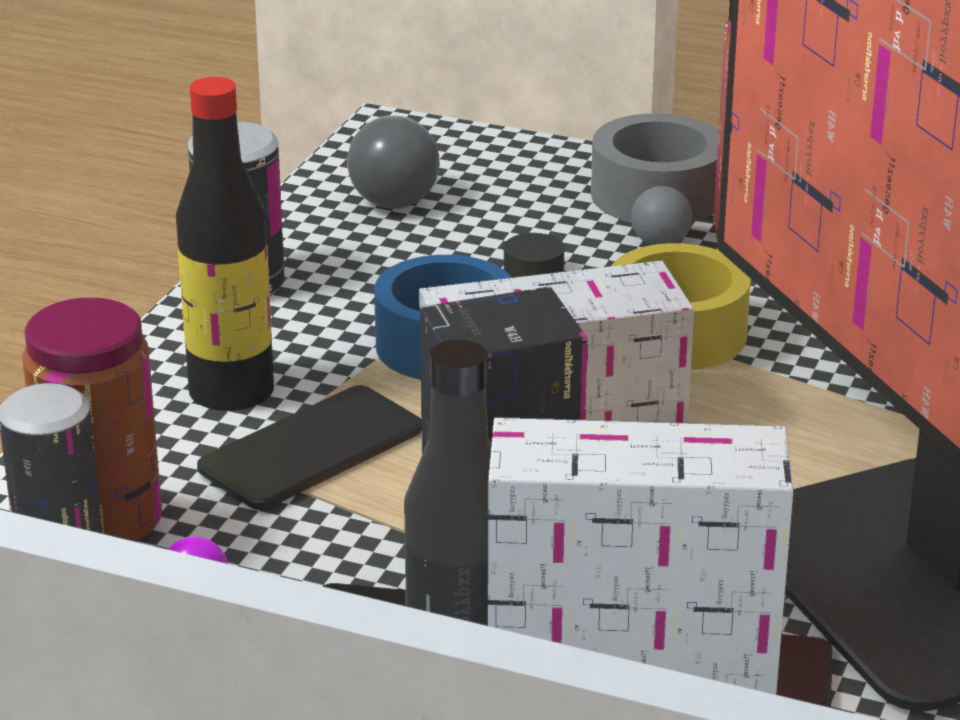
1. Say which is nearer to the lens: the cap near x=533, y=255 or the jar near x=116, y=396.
the jar
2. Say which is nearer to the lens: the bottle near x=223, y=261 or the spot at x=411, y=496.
the spot at x=411, y=496
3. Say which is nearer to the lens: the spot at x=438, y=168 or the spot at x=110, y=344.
the spot at x=110, y=344
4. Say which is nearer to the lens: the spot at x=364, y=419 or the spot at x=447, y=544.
the spot at x=447, y=544
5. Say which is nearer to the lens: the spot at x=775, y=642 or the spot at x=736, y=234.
the spot at x=775, y=642
